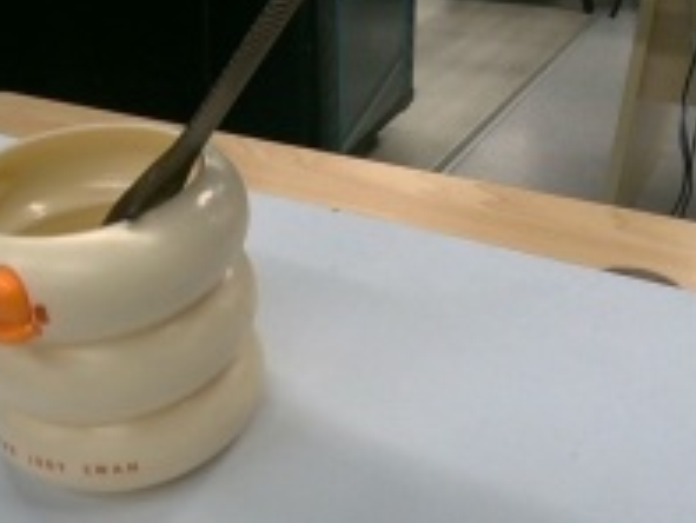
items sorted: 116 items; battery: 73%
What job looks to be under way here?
Possibly placing or removing the dark utensil
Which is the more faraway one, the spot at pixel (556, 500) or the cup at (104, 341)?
the spot at pixel (556, 500)
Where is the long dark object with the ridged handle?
In the cream cup
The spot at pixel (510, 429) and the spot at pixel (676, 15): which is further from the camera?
the spot at pixel (676, 15)
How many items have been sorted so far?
So far, 116 items have been sorted.
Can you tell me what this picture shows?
A cream-coloured, ringed cup with a dark, slender utensil in it stands on a pale surface with a wooden edge.
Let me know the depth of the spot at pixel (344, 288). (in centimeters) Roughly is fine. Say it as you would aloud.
thirty-six centimetres
